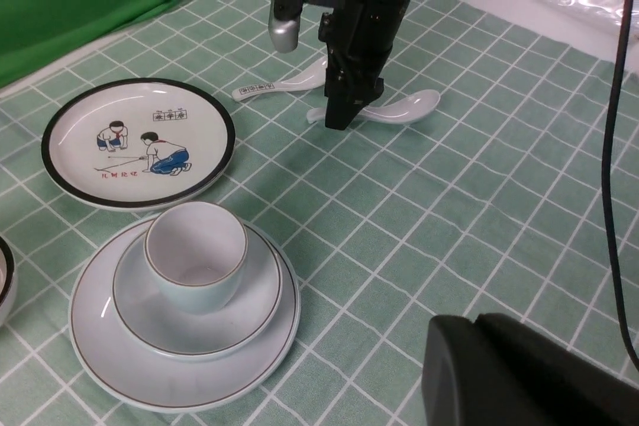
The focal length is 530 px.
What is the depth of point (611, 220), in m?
0.501
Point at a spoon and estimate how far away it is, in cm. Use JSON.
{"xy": [414, 107], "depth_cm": 58.8}
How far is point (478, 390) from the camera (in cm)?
8.8
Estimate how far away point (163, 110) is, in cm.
58.6
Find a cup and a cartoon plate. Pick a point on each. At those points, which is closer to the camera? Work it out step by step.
Cup: pixel (196, 235), depth ≈ 40.3 cm
Cartoon plate: pixel (138, 139), depth ≈ 55.6 cm
Comparison: 40.3 < 55.6
Answer: cup
